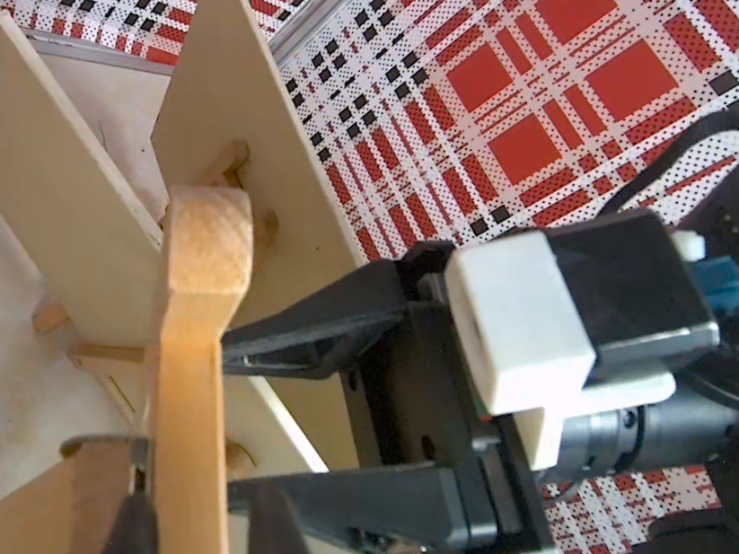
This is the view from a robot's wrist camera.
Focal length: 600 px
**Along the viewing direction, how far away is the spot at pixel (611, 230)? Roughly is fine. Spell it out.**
Fifteen centimetres

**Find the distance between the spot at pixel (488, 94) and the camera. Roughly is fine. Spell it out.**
Ninety centimetres

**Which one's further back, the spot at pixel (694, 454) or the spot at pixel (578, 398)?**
The spot at pixel (694, 454)

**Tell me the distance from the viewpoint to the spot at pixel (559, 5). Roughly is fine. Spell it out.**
Eighty-four centimetres

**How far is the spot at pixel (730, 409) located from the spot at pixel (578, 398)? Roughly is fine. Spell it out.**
Thirteen centimetres

